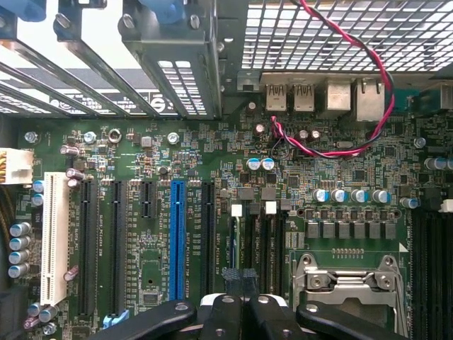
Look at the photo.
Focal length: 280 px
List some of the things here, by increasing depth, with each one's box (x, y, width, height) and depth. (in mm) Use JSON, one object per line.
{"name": "white power connector", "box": [0, 148, 34, 37], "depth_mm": 178}
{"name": "green motherboard", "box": [19, 109, 434, 231], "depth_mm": 193}

